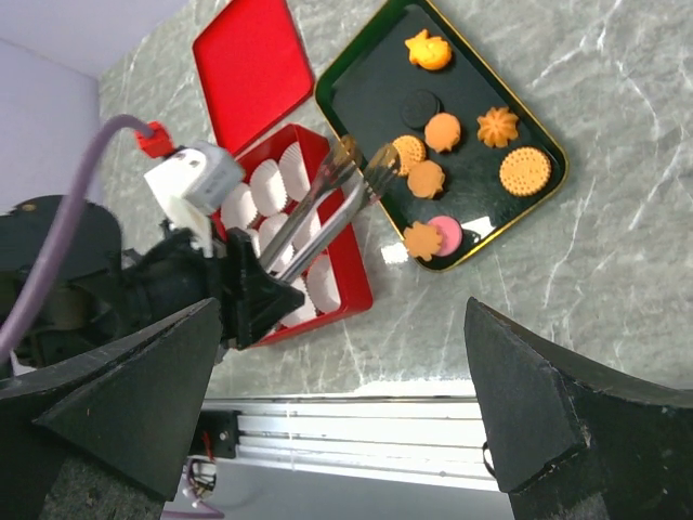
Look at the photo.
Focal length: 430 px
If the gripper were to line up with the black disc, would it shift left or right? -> right
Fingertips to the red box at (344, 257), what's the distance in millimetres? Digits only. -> 358
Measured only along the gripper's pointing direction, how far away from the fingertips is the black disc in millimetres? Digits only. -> 371
